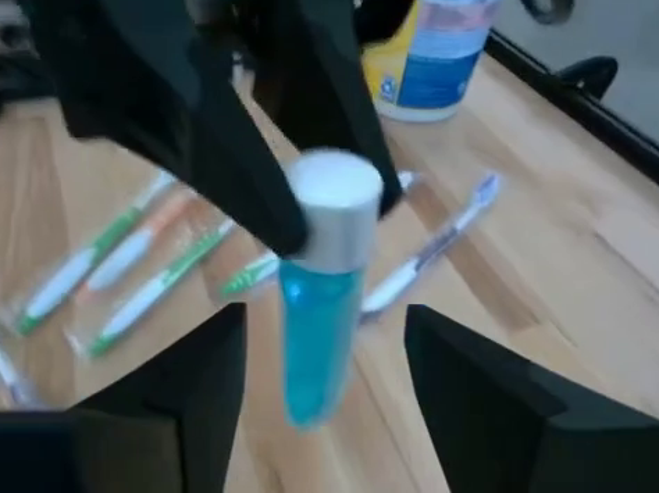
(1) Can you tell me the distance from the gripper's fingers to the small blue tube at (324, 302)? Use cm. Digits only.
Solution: 0.5
